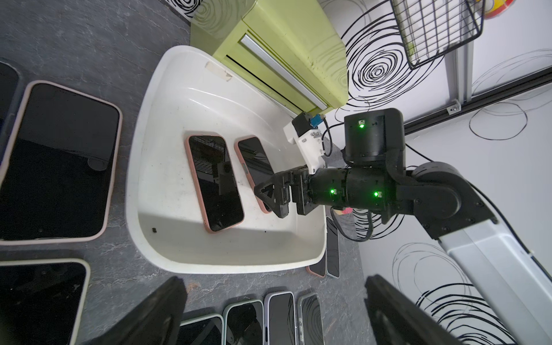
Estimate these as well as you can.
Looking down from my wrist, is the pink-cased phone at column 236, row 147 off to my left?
yep
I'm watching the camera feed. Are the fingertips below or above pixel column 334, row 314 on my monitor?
above
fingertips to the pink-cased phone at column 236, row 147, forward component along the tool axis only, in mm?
about 295 mm
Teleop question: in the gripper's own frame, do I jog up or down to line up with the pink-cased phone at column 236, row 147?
down
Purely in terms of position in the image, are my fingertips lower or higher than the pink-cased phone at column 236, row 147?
lower
